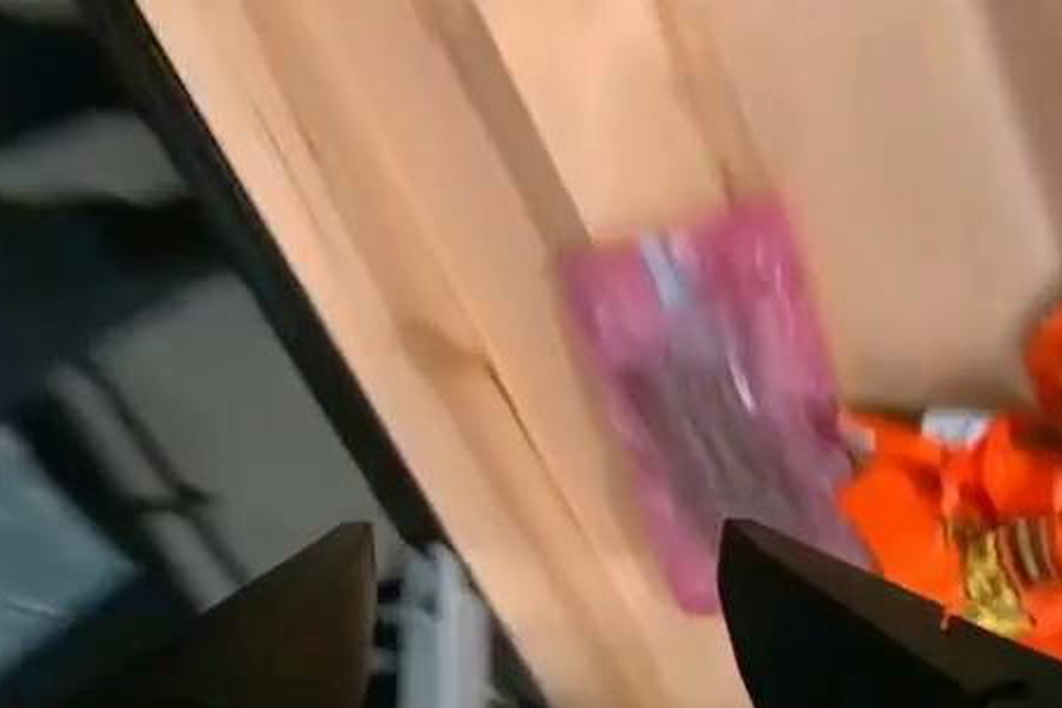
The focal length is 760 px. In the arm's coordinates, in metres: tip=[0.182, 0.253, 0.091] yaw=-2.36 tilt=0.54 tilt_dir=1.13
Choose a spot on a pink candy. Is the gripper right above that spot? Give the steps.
Pink candy: at (718, 385)
Going straight down, the gripper lands at: (730, 317)
Offset right in the picture: about 0.000 m
Offset up in the picture: about -0.018 m
Picture right, in the arm's axes = (cos(yaw), sin(yaw)) = (cos(-2.36), sin(-2.36)) = (-0.710, -0.704)
Picture up, in the arm's axes = (-sin(yaw), cos(yaw)) = (0.704, -0.710)
Move = offset right * picture right + offset up * picture up = 0.000 * (-0.710, -0.704) + (-0.018) * (0.704, -0.710) = (-0.013, 0.013) m
New position = tip + move = (0.182, 0.253) + (-0.013, 0.013) = (0.169, 0.266) m
Distance to move = sqrt((-0.013)^2 + 0.013^2) = 0.018 m
Lined up (within 0.02 m)? 0.018 < 0.02, so yes
